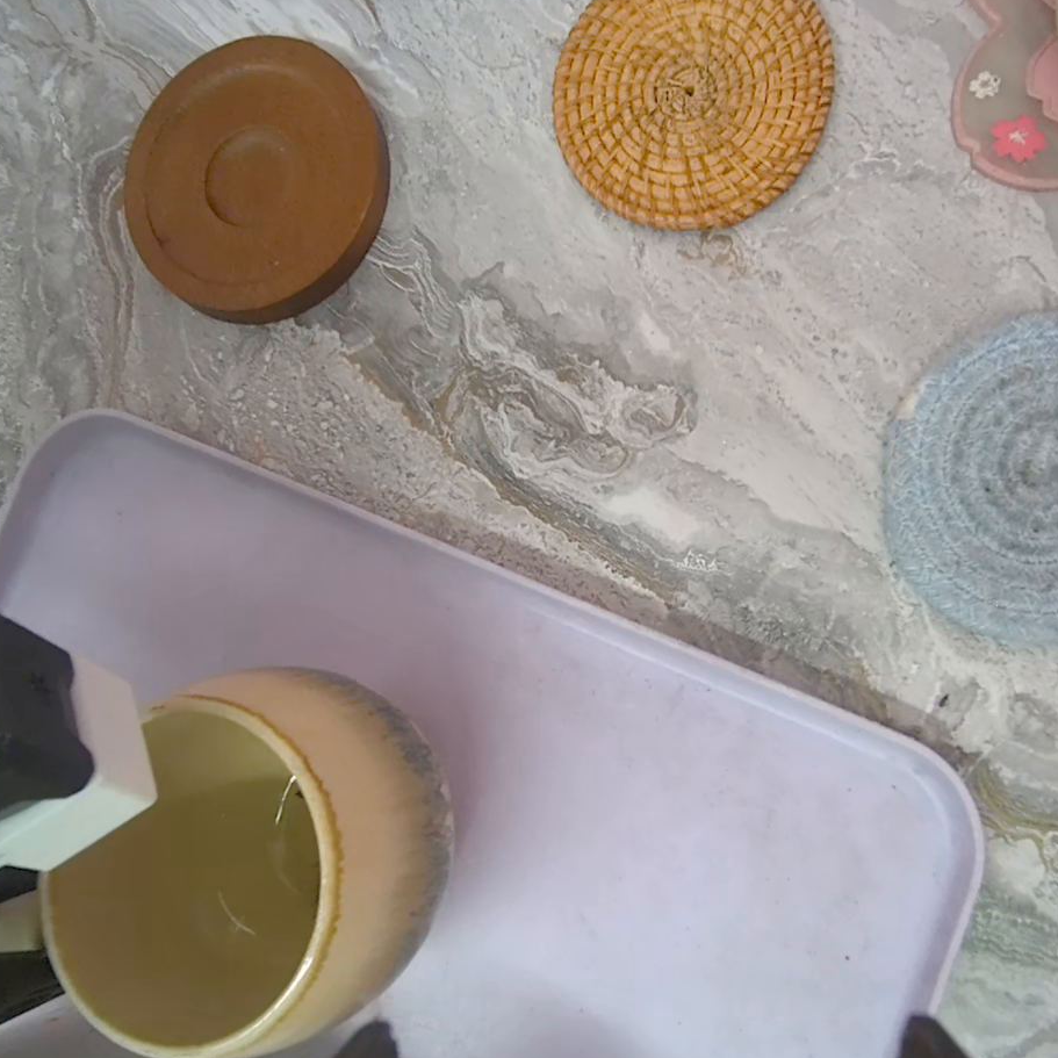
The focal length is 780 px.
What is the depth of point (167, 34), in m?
0.339
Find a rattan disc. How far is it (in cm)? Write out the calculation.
Location: (692, 62)
Opposite edges: (554, 88), (832, 88)
Apparent span = 832 - 554 = 278 px
Actual span ≈ 10.7 cm
Depth = focal length * actual span / apparent span = 780 * 10.7 / 278 = 30.0 cm
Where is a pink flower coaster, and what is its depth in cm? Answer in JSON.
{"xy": [1042, 138], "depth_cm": 28.6}
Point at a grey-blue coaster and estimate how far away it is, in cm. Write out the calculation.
Location: (1049, 448)
Opposite edges: (1045, 315), (1045, 645)
Apparent span = 645 - 315 = 330 px
Actual span ≈ 10.7 cm
Depth = focal length * actual span / apparent span = 780 * 10.7 / 330 = 25.3 cm
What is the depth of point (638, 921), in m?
0.272
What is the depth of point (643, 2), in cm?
30.7
